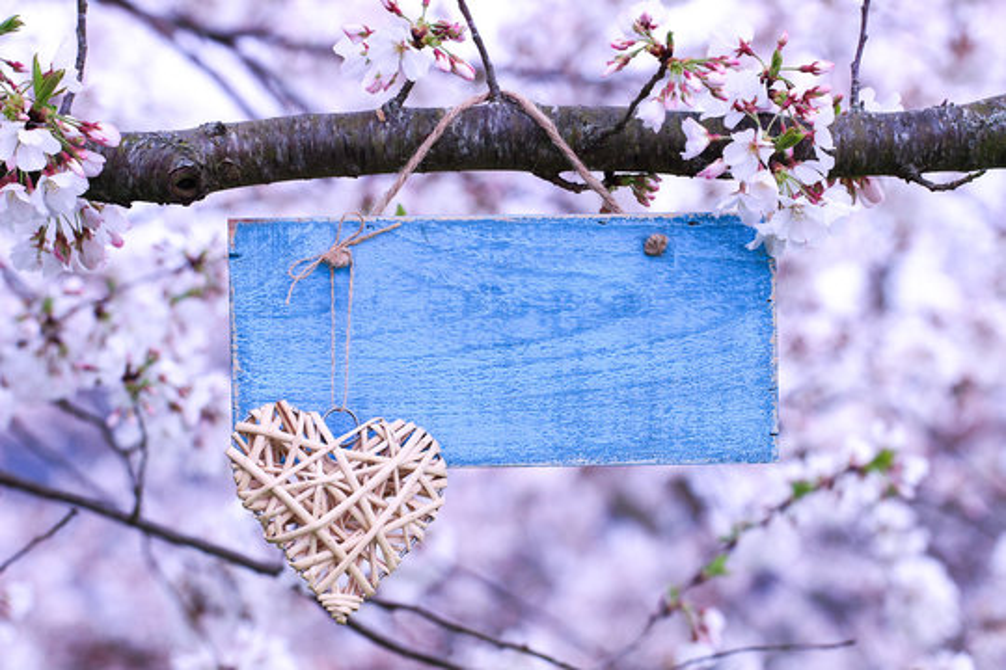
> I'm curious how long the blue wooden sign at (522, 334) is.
12.1 in
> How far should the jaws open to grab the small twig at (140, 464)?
0.3 in
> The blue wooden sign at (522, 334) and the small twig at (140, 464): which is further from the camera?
the small twig
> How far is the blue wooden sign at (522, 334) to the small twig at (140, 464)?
16.8 in
